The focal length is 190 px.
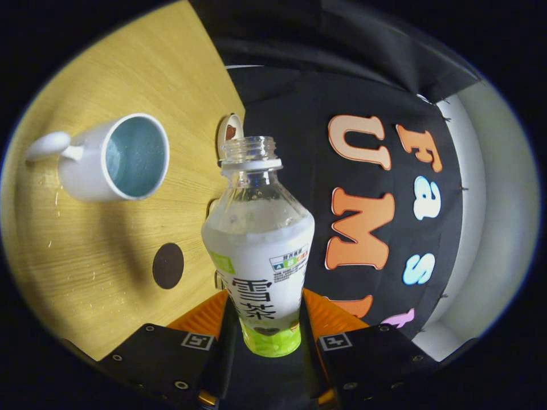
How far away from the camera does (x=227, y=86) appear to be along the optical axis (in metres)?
0.608

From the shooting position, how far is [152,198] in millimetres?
292

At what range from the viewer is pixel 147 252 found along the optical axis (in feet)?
0.872

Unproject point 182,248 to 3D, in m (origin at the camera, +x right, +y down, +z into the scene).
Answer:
(-0.209, 0.113, 0.380)

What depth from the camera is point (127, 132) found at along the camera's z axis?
13.9 cm

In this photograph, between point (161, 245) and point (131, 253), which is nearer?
point (131, 253)

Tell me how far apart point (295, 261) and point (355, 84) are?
1183 millimetres

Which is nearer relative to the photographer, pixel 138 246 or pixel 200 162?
pixel 138 246

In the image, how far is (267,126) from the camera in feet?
2.512

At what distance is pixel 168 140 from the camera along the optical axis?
0.326 metres

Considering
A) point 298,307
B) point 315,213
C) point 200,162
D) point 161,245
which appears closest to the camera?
point 298,307

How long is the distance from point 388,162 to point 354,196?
10.82 inches

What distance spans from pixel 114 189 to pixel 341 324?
190 millimetres

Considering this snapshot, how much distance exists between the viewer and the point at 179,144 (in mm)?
365

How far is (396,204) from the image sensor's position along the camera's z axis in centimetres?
70.0

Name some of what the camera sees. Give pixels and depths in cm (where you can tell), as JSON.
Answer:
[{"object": "dark round coaster", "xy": [168, 266], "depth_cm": 32.2}, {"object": "wooden table", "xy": [88, 285]}, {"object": "clear plastic bottle", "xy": [258, 245]}, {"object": "white cup", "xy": [105, 159]}, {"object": "black cloth wall", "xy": [367, 114], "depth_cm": 75.9}, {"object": "pale wall", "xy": [492, 199]}]

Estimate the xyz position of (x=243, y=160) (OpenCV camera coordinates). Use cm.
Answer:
(-1.4, -2.4, 8.5)

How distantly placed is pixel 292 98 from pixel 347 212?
0.670 meters
